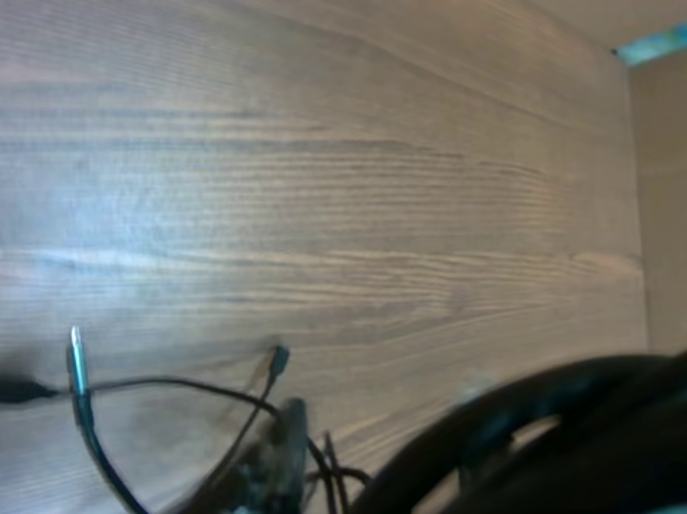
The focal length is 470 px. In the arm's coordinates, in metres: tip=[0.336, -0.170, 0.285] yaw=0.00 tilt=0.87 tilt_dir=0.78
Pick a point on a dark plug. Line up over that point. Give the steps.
Dark plug: pixel (12, 388)
Spot straight below the gripper: (109, 343)
Error right in the image ~ -0.051 m
Error up in the image ~ -0.026 m
Image right, in the arm's axes = (cos(yaw), sin(yaw)) = (cos(0.00), sin(0.00)) = (1.000, 0.000)
Image up, in the arm's axes = (-sin(yaw), cos(yaw)) = (0.000, 1.000)
Move = error right * image right + error up * image up = -0.051 * (1.000, 0.000) + (-0.026) * (0.000, 1.000) = (-0.051, -0.026) m
New position = tip + move = (0.336, -0.170) + (-0.051, -0.026) = (0.285, -0.196) m
Length of the move = sqrt((-0.051)**2 + (-0.026)**2) = 0.057 m
Lined up to begin with (within 0.02 m)? 0.057 >= 0.02, so no
